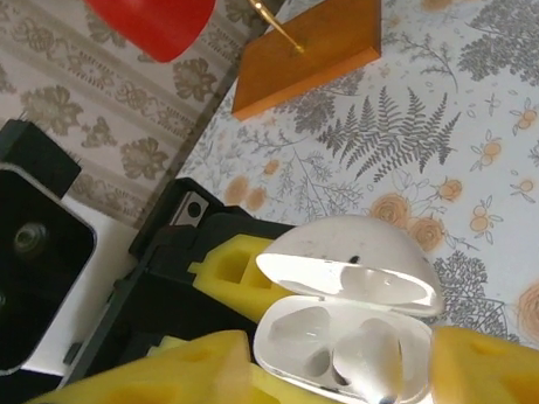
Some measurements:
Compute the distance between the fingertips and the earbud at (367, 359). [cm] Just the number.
0.6
